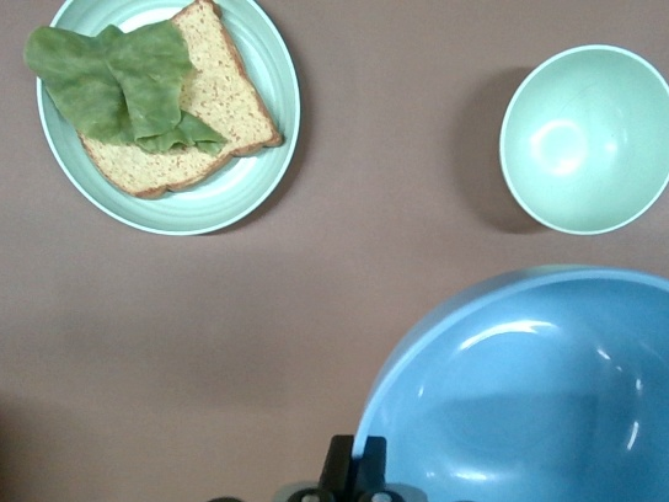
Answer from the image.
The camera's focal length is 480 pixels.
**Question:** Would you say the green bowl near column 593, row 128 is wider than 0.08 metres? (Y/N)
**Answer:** Y

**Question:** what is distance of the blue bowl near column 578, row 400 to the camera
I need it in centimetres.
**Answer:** 18.7 centimetres

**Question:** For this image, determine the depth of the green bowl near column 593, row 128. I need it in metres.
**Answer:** 0.388 metres

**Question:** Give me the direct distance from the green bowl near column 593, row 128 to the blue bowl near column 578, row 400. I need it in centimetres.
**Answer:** 28.6 centimetres

